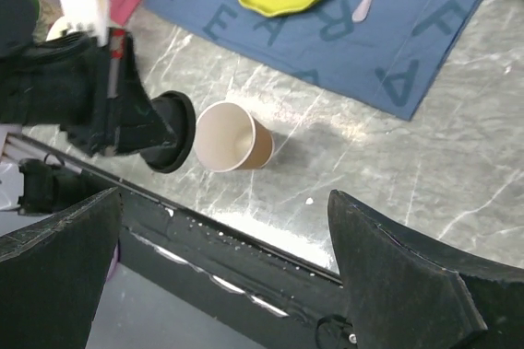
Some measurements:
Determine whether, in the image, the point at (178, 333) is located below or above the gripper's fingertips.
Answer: below
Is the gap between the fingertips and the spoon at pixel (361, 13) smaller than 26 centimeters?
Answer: no
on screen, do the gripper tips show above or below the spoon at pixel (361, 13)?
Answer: below
